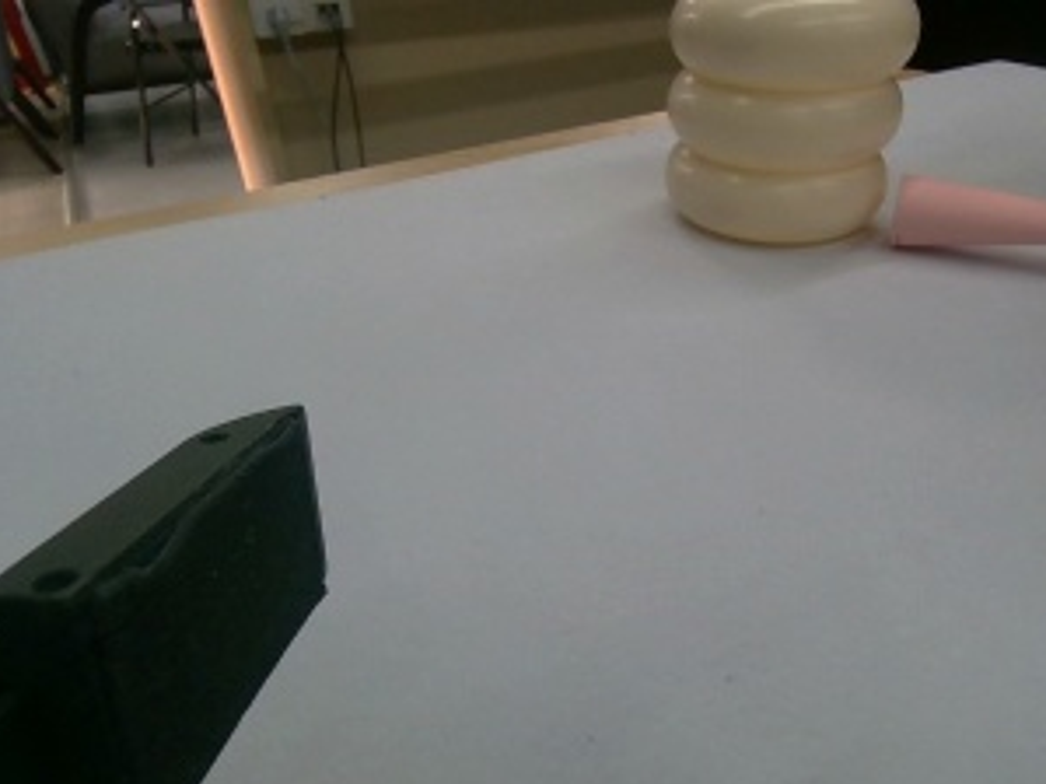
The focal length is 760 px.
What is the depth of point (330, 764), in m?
0.145
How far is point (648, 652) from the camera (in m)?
0.166
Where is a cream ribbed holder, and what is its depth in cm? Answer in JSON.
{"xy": [785, 96], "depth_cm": 30.3}
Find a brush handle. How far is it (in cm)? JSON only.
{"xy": [949, 215], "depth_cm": 31.9}
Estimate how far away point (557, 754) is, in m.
0.147
